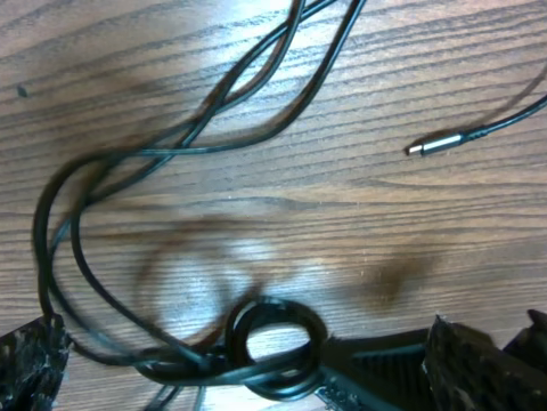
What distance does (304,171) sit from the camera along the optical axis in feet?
0.71

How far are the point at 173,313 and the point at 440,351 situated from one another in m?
0.18

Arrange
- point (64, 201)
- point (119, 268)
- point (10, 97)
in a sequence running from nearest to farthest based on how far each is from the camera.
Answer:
1. point (10, 97)
2. point (64, 201)
3. point (119, 268)

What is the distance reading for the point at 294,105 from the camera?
7.93 inches

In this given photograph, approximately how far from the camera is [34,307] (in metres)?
0.21

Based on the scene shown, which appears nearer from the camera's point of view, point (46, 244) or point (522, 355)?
point (522, 355)

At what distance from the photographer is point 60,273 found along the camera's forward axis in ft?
0.68

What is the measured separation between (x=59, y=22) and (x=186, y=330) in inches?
7.34

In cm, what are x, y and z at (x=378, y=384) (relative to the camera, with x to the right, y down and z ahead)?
(4.7, 8.0, 16.7)

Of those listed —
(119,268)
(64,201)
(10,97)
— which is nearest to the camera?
(10,97)

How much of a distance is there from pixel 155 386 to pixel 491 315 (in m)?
0.25

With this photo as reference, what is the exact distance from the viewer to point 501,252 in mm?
268

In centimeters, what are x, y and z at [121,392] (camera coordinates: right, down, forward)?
(-10.4, 12.7, 24.6)

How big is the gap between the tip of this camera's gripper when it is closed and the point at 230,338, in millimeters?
159

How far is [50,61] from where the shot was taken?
6.70 inches

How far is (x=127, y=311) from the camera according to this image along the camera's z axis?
0.737ft

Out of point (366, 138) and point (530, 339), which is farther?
point (366, 138)

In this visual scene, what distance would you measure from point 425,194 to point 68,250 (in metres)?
0.22

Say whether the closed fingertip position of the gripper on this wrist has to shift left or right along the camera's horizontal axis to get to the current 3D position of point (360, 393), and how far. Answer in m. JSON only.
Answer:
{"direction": "right", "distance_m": 0.045}

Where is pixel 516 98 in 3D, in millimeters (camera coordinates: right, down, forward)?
(145, -64, 227)

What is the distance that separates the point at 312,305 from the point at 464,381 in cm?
17.2

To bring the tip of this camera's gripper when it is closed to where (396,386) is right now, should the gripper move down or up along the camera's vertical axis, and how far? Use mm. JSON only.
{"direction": "down", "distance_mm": 55}

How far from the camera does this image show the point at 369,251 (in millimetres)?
245

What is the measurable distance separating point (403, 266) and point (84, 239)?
202 millimetres

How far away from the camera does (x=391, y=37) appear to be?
0.655ft

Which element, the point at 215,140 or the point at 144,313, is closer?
the point at 215,140

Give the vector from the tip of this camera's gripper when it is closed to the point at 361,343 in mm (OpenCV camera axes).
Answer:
(50, 35, 93)
